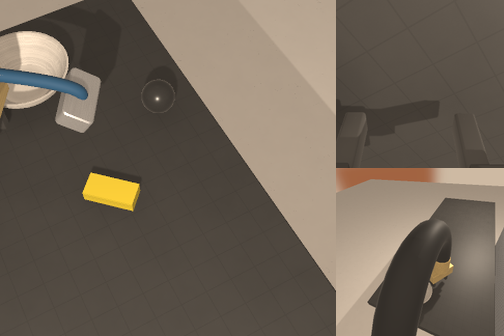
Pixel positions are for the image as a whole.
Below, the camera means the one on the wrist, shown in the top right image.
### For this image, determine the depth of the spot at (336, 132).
around 18.2 cm

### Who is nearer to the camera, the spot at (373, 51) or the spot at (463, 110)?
the spot at (373, 51)

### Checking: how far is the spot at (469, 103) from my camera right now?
around 16.3 cm

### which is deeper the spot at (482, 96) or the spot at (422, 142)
the spot at (422, 142)

